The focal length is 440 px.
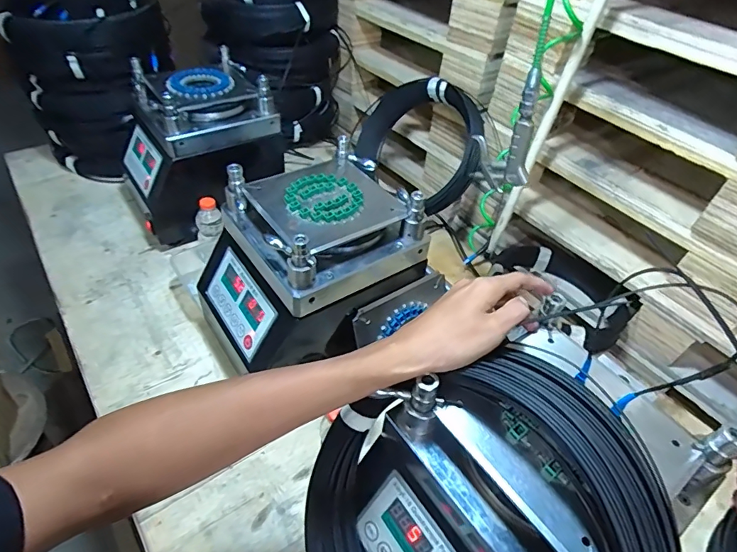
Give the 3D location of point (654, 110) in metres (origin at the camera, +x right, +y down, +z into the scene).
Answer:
(0.472, -0.274, 0.734)

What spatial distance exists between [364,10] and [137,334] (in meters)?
0.944

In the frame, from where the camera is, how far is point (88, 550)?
1.106 m

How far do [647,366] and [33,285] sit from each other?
1990 mm

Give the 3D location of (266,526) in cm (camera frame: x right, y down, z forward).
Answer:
(-12.7, 31.3, 55.4)

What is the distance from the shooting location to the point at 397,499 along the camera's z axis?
0.429m

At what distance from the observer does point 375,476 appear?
0.460m

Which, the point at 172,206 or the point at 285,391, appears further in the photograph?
the point at 172,206

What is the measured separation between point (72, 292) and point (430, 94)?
0.820 metres

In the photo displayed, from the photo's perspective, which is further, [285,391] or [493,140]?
[493,140]

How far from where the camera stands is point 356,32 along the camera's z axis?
1169 mm

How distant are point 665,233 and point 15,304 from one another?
6.664 feet

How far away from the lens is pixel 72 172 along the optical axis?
101.5cm

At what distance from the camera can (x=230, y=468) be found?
59.7 centimetres

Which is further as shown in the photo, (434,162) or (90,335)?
(434,162)

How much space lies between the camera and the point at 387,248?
1.956 ft

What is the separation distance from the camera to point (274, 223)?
0.571 m

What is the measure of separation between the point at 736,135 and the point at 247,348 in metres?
0.790

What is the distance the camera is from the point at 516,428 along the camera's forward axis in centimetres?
37.3

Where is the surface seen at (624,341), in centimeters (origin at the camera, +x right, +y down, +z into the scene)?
(48.3, 12.4, 83.9)

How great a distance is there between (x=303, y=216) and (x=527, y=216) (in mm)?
554

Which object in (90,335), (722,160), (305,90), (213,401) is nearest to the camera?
(213,401)

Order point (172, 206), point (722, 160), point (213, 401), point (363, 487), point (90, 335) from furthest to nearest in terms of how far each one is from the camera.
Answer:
point (172, 206), point (90, 335), point (722, 160), point (363, 487), point (213, 401)
